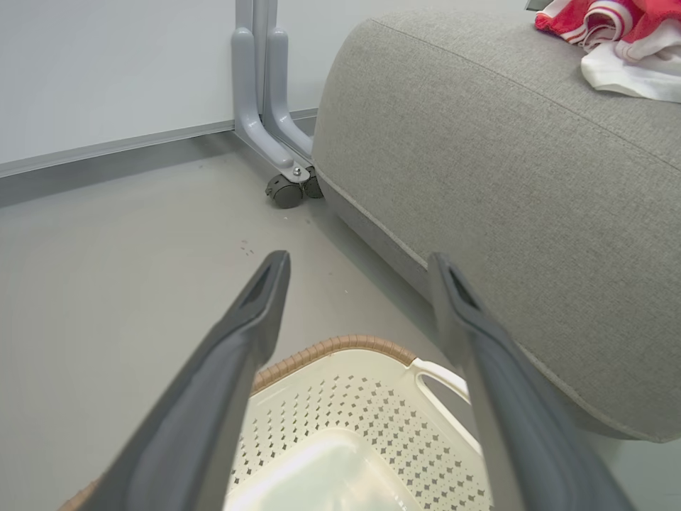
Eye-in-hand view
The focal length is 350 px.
(1) Is point (650, 260) or is point (115, 127) the farther one from the camera?
Solution: point (115, 127)
(2) Tell me the distance from the viewpoint to point (598, 63). (in cm) Just the number.
Solution: 28.1
(3) camera to point (46, 34) distance pls
(in cm) Just the number.
Solution: 40.4
(4) Along the viewing direction, how far away is point (184, 137) (cm)? Just the number.
Solution: 60.7
(5) What's the z-distance of point (284, 97) from the camera (cm)? Just the number.
Solution: 66.7
